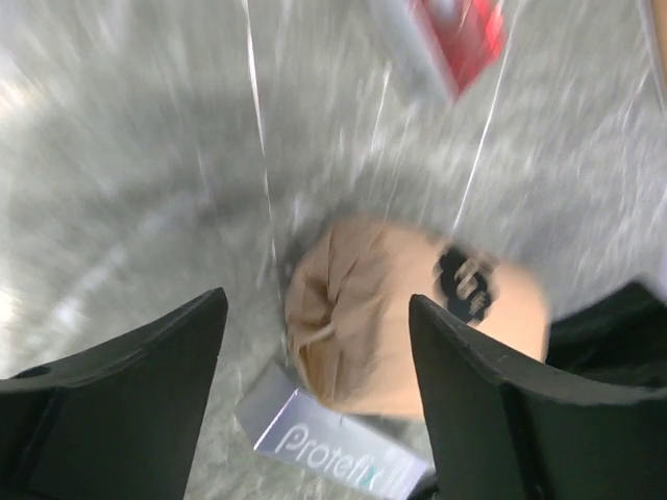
Input: How distant is the roll at (386,314) from the gripper fingertips?
(A) 0.5 inches
(B) 0.3 inches
(C) 2.1 inches
(D) 1.1 inches
Output: C
